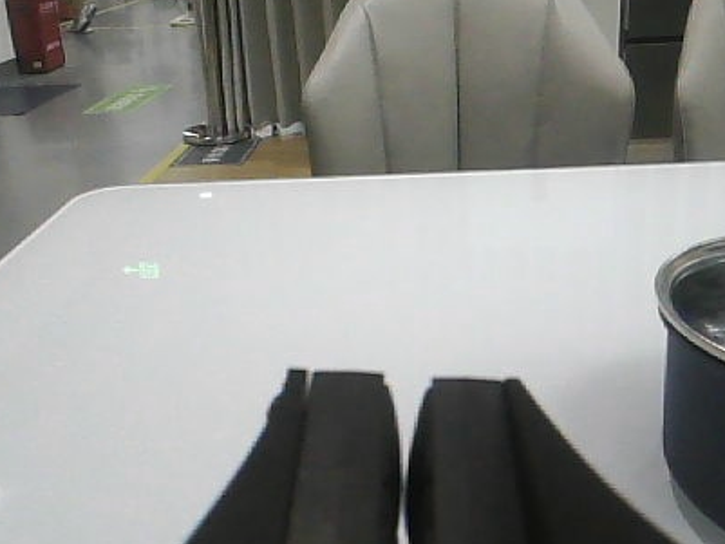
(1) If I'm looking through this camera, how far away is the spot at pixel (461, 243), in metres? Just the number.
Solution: 0.722
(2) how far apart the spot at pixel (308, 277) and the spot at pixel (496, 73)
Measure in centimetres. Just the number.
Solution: 74.7
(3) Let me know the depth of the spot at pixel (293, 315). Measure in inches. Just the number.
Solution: 24.3
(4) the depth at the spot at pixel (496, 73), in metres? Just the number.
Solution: 1.314
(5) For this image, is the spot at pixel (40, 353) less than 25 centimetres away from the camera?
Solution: No.
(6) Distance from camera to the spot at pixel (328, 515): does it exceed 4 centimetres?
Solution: Yes.
